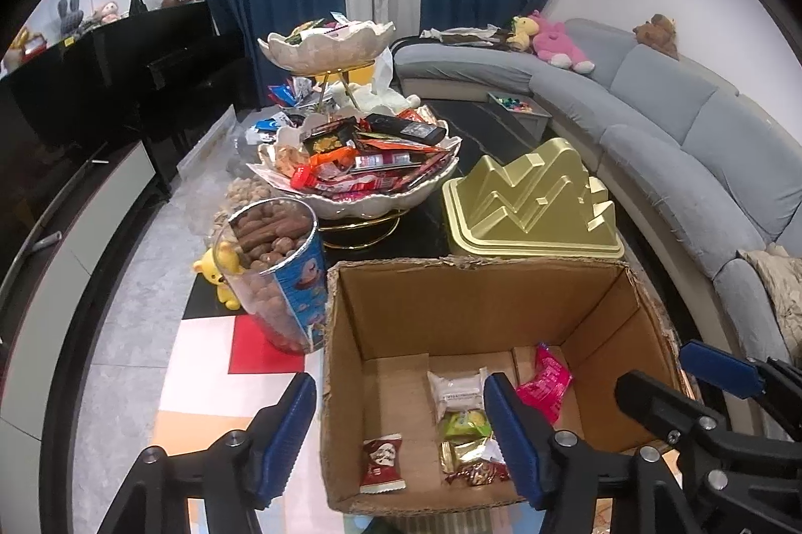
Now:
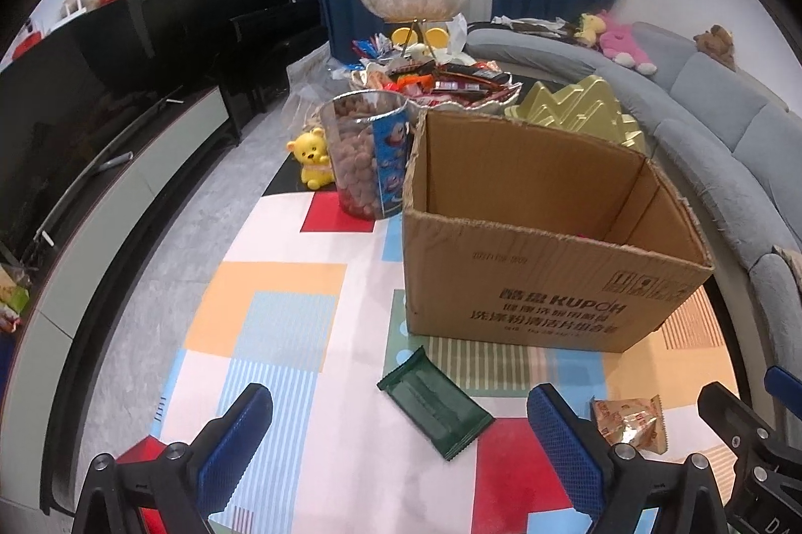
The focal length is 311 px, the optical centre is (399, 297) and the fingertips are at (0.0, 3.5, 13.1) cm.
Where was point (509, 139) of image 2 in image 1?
[452, 283]
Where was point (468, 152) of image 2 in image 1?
[399, 302]
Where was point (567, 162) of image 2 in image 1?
[527, 290]
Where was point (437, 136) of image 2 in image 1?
[357, 293]
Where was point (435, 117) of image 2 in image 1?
[350, 273]
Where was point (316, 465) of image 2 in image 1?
out of view
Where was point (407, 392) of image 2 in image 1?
out of view
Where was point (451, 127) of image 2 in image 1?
[374, 281]
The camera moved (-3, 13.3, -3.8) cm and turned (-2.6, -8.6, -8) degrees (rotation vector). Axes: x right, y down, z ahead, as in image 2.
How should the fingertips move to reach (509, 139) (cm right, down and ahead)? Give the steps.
In image 1: (452, 283)
Lens distortion: too large to triangulate
Depth ≈ 24.7 cm
Right of the camera ≈ 10.1 cm
Down from the camera ≈ -14.6 cm
Offset = (right, down, depth) - fingertips = (10.1, -14.6, 24.7) - (0.0, 3.5, 13.1) = (10.1, -18.1, 11.6) cm
Between the fingers? no
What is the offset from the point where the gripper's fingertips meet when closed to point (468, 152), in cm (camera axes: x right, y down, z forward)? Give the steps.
In image 1: (399, 302)
Lens distortion: too large to triangulate
Depth ≈ 26.6 cm
Right of the camera ≈ 6.5 cm
Down from the camera ≈ -13.8 cm
Offset = (right, down, depth) - fingertips = (6.5, -13.8, 26.6) - (0.0, 3.5, 13.1) = (6.5, -17.3, 13.5) cm
Between the fingers? no
